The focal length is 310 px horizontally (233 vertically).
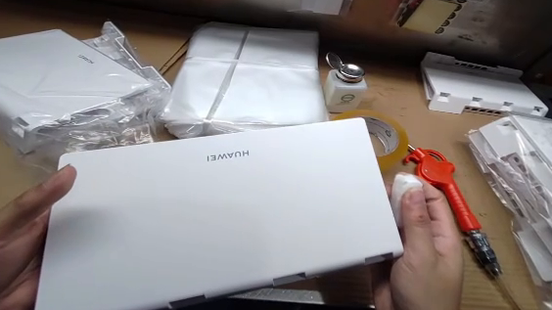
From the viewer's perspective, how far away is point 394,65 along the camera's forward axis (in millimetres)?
568

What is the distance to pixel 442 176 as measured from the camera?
1.357 ft

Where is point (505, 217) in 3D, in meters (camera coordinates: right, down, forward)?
(0.303, 0.114, 0.409)

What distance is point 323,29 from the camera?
1.720 feet

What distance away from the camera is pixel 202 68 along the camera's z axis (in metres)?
0.461

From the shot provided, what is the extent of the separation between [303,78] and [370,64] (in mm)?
198

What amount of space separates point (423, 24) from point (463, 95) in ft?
0.632

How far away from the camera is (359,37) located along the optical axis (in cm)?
52.8

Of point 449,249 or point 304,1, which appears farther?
point 304,1

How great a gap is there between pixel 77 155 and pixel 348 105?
0.325 meters

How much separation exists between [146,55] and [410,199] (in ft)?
1.772

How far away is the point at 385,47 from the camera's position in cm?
53.8

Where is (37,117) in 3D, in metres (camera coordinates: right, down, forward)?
(-0.254, -0.060, 0.388)

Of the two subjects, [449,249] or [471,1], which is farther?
[471,1]

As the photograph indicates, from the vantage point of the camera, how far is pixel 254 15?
0.537m

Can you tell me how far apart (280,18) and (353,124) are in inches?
15.90

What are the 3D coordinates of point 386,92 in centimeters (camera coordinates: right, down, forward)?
(19.9, -14.2, 52.8)

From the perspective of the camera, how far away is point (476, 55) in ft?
1.761

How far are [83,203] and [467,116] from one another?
53.7 centimetres

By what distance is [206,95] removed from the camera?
1.422 feet
